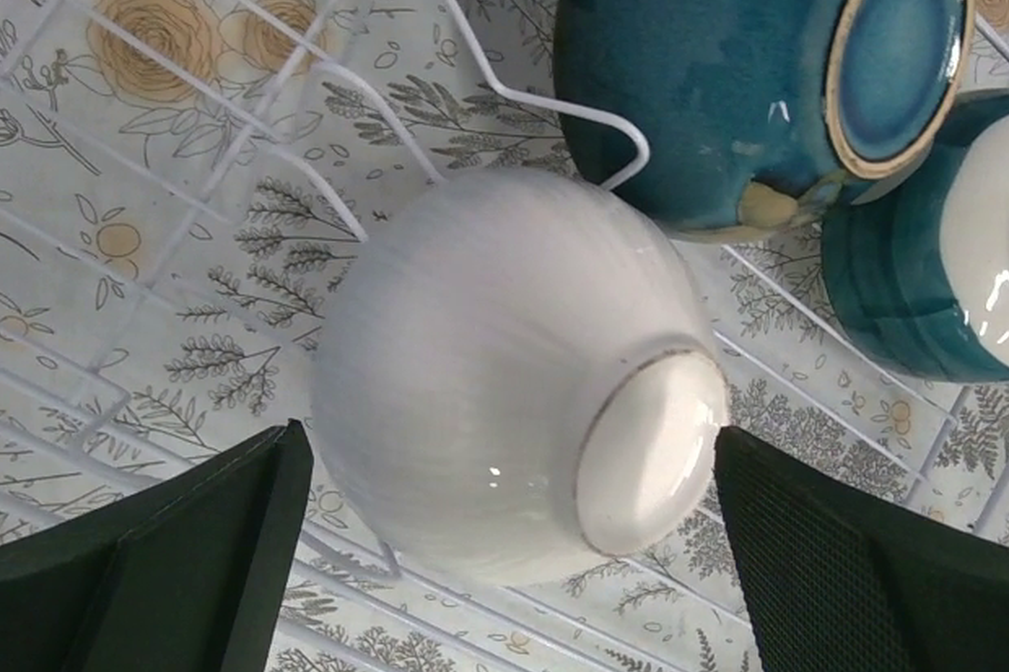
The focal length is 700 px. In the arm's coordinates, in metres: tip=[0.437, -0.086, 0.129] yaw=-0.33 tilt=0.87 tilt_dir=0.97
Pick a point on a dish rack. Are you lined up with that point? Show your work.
Dish rack: pixel (181, 290)
Where the gripper would land if lowered vertically: (505, 432)
Error right in the picture ≈ -0.080 m
Error up in the picture ≈ 0.033 m
Picture right, in the arm's axes = (cos(yaw), sin(yaw)) = (cos(-0.33), sin(-0.33)) = (0.946, -0.324)
Picture up, in the arm's axes = (-sin(yaw), cos(yaw)) = (0.324, 0.946)
Move = error right · picture right + error up · picture up = -0.080 · (0.946, -0.324) + 0.033 · (0.324, 0.946) = (-0.065, 0.057) m
New position = tip + move = (0.437, -0.086) + (-0.065, 0.057) = (0.372, -0.029) m
Distance to move = √((-0.065)² + 0.057²) = 0.086 m
Lined up (within 0.02 m)? 0.086 ≥ 0.02, so no
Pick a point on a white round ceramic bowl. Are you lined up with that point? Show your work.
White round ceramic bowl: pixel (521, 412)
Where the gripper would land if lowered vertically: (505, 432)
Error right in the picture ≈ 0.003 m
Error up in the picture ≈ 0.004 m
Picture right, in the arm's axes = (cos(yaw), sin(yaw)) = (cos(-0.33), sin(-0.33)) = (0.946, -0.324)
Picture up, in the arm's axes = (-sin(yaw), cos(yaw)) = (0.324, 0.946)
Move = error right · picture right + error up · picture up = 0.003 · (0.946, -0.324) + 0.004 · (0.324, 0.946) = (0.004, 0.003) m
New position = tip + move = (0.437, -0.086) + (0.004, 0.003) = (0.441, -0.083) m
Distance to move = √(0.004² + 0.003²) = 0.005 m
Lined up (within 0.02 m)? 0.005 < 0.02, so yes
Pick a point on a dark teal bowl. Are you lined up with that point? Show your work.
Dark teal bowl: pixel (775, 54)
Where the gripper would land if lowered vertically: (505, 432)
Error right in the picture ≈ 0.064 m
Error up in the picture ≈ 0.087 m
Picture right, in the arm's axes = (cos(yaw), sin(yaw)) = (cos(-0.33), sin(-0.33)) = (0.946, -0.324)
Picture up, in the arm's axes = (-sin(yaw), cos(yaw)) = (0.324, 0.946)
Move = error right · picture right + error up · picture up = 0.064 · (0.946, -0.324) + 0.087 · (0.324, 0.946) = (0.089, 0.062) m
New position = tip + move = (0.437, -0.086) + (0.089, 0.062) = (0.526, -0.024) m
Distance to move = √(0.089² + 0.062²) = 0.108 m
Lined up (within 0.02 m)? 0.108 ≥ 0.02, so no
